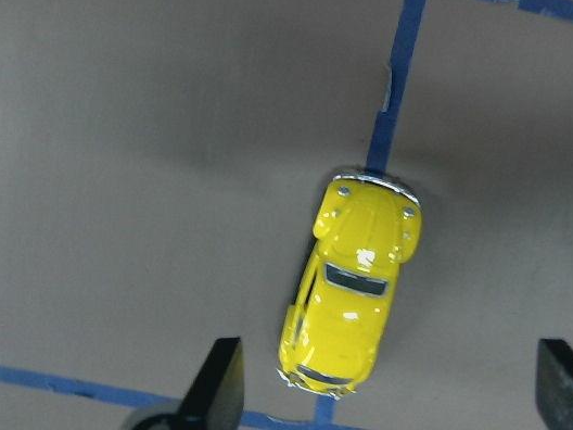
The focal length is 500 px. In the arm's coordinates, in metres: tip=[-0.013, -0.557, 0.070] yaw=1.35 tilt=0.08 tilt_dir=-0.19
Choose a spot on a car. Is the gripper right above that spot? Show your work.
Car: at (368, 224)
Spot straight below the gripper: (376, 275)
Offset right in the image ≈ -0.003 m
Offset up in the image ≈ 0.022 m
Image right, in the arm's axes = (cos(yaw), sin(yaw)) = (cos(1.35), sin(1.35)) = (0.219, 0.976)
Image up, in the arm's axes = (-sin(yaw), cos(yaw)) = (-0.976, 0.219)
Move = offset right × image right + offset up × image up = -0.003 × (0.219, 0.976) + 0.022 × (-0.976, 0.219) = (-0.022, 0.002) m
Target = tip + move = (-0.013, -0.557) + (-0.022, 0.002) = (-0.035, -0.555) m
Distance to move = √((-0.022)² + 0.002²) = 0.022 m
Lined up (within 0.02 m)? 0.022 ≥ 0.02, so no
